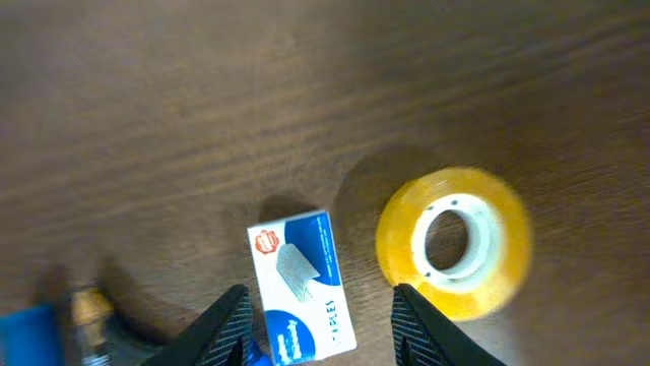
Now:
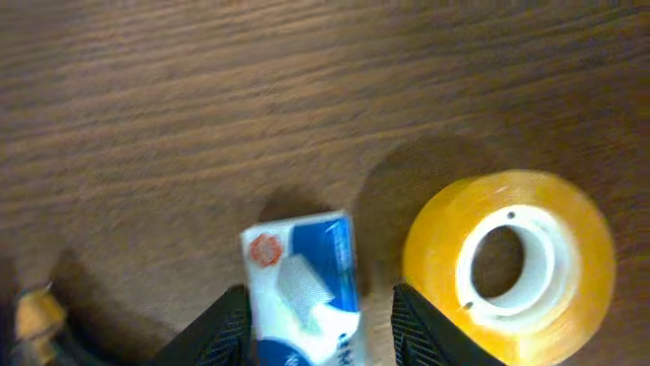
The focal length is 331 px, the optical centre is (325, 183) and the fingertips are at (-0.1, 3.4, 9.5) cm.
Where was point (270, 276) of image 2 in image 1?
[271, 261]
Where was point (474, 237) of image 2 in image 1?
[426, 221]
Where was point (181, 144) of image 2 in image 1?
[194, 166]
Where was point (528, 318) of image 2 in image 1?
[474, 279]
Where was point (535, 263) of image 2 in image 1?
[474, 237]
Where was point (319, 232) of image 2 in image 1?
[305, 225]
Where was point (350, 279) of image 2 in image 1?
[333, 260]
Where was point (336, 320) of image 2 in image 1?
[324, 291]
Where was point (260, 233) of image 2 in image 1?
[261, 230]
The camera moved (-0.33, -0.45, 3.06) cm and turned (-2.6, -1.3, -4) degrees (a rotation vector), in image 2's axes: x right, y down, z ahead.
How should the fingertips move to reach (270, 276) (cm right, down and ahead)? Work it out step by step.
In image 1: (271, 261)
Lens distortion: small
Without the rotation = (271, 261) rotated by (2.6, 1.3, 4) degrees = (274, 241)
Parallax in y = 241 - 276 = -35 px
Pixels from centre = 241 - 183 = 58 px
Depth = (focal length * move down - pixels from centre * move ahead) / parallax = (331 * (-0.45) - 58 * 3.06) / (-35) = (-148.95 - 177.48) / (-35) = -326.43 / (-35) = 9.3 cm
Right of the camera = (x - centre x) * depth / focal length = (270 - 325) * 9.3 / 331 = -1.5 cm
Down from the camera = (y - centre y) * depth / focal length = (276 - 183) * 9.3 / 331 = 2.6 cm
Offset = (right, down, depth) - fingertips = (-1.5, 2.6, 9.3) - (-0.1, 3.4, 9.5) = (-1.4, -0.8, -0.2) cm
Between the fingers? yes
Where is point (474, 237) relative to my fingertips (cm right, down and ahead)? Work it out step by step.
In image 1: (426, 221)
Lens distortion: small
Without the rotation = (426, 221) rotated by (2.6, 1.3, 4) degrees = (431, 213)
Parallax in x = 431 - 474 = -43 px
Pixels from centre = 431 - 325 = 106 px
Depth = (focal length * move right - pixels from centre * move ahead) / parallax = (331 * (-0.33) - 106 * 3.06) / (-43) = (-109.23 - 324.36) / (-43) = -433.59 / (-43) = 10.1 cm
Right of the camera = (x - centre x) * depth / focal length = (474 - 325) * 10.1 / 331 = 4.5 cm
Down from the camera = (y - centre y) * depth / focal length = (237 - 183) * 10.1 / 331 = 1.6 cm
Offset = (right, down, depth) - fingertips = (4.5, 1.6, 10.1) - (-0.1, 3.4, 9.5) = (4.6, -1.8, 0.6) cm
Between the fingers? maybe
